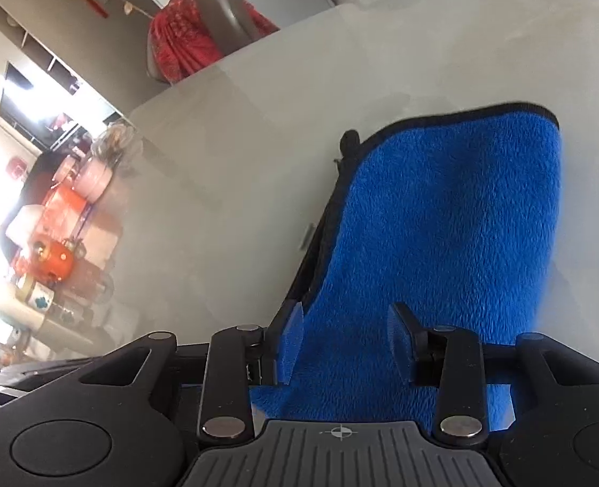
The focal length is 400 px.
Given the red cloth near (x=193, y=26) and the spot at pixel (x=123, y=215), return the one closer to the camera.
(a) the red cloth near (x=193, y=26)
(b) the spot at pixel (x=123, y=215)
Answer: b
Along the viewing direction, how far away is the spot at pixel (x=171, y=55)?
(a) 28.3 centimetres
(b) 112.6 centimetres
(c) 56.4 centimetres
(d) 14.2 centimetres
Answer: b
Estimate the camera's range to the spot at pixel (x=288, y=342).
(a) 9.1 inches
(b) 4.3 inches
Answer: b
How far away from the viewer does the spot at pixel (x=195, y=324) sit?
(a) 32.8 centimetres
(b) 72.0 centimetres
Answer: a
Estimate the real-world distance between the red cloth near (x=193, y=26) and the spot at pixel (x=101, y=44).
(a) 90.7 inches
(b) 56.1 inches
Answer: a
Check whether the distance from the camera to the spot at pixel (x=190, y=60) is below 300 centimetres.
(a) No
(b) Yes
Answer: b
